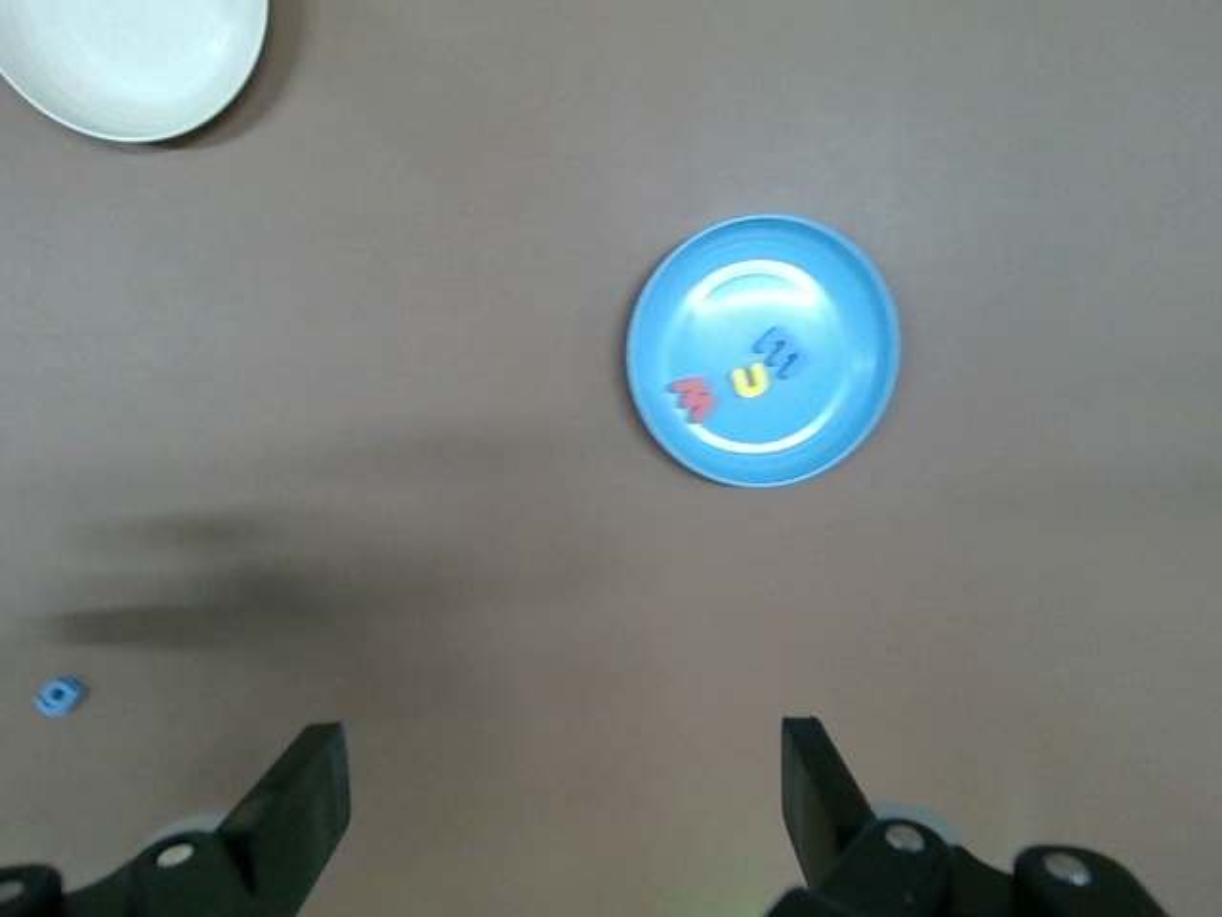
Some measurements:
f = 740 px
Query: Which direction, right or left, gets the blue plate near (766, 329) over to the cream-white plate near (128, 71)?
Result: left
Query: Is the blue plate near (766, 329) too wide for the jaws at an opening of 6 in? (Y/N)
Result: Y
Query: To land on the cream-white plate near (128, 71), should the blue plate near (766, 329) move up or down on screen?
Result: up
